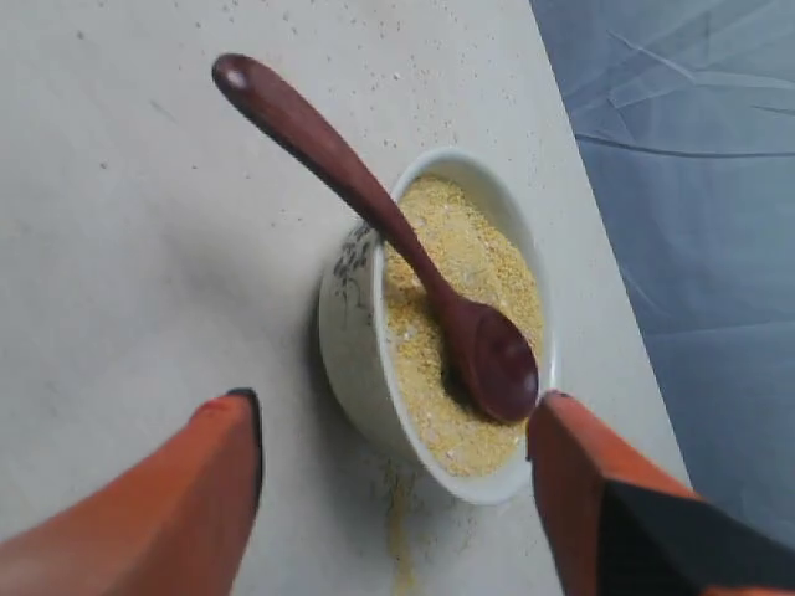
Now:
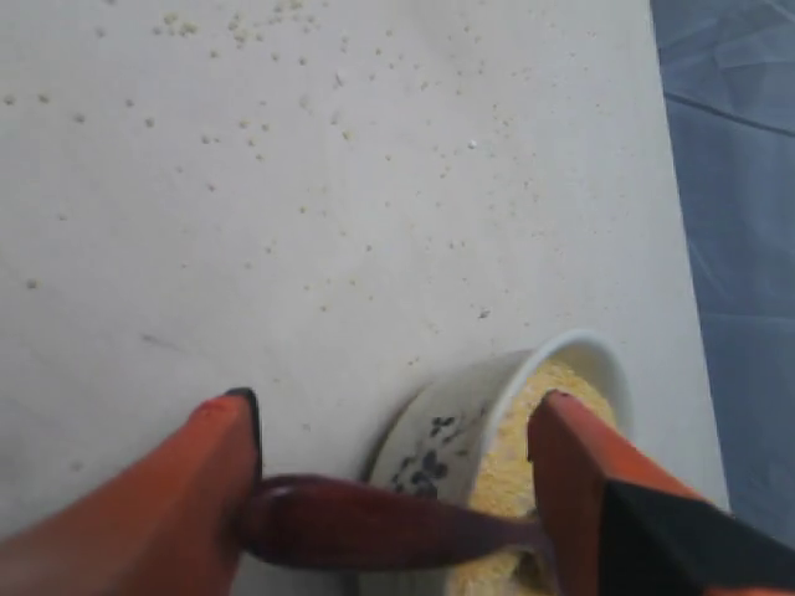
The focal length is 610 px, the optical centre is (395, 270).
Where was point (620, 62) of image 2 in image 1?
[522, 68]
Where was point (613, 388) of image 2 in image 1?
[517, 229]
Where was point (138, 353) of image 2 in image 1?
[147, 111]
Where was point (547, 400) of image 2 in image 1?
on the gripper
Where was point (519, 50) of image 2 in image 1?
[432, 26]
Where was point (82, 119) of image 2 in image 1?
out of view
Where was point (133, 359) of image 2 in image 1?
[143, 114]
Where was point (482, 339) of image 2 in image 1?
hidden
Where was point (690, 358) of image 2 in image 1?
[630, 344]
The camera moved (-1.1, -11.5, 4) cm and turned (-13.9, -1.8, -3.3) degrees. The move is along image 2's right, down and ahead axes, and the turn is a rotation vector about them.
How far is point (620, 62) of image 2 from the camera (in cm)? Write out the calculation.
In image 1: (522, 68)
Lens distortion: small
Corrected for the turn = (522, 68) rotated by (13.9, 1.8, 3.3) degrees = (576, -107)
Disparity in y = -107 - 62 = -169 px
Pixels from centre = -107 - 270 = -377 px
Depth = (focal length × move down - pixels from centre × move ahead) / disparity = (610 × (-11.5) - (-377) × 4) / (-169) = (-7015 - (-1508)) / (-169) = -5507 / (-169) = 32.6 cm
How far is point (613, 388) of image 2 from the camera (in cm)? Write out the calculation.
In image 1: (517, 229)
Lens distortion: small
Corrected for the turn = (517, 229) rotated by (13.9, 1.8, 3.3) degrees = (550, 82)
Disparity in y = 82 - 388 = -306 px
Pixels from centre = 82 - 270 = -188 px
Depth = (focal length × move down - pixels from centre × move ahead) / disparity = (610 × (-11.5) - (-188) × 4) / (-306) = (-7015 - (-752)) / (-306) = -6263 / (-306) = 20.5 cm
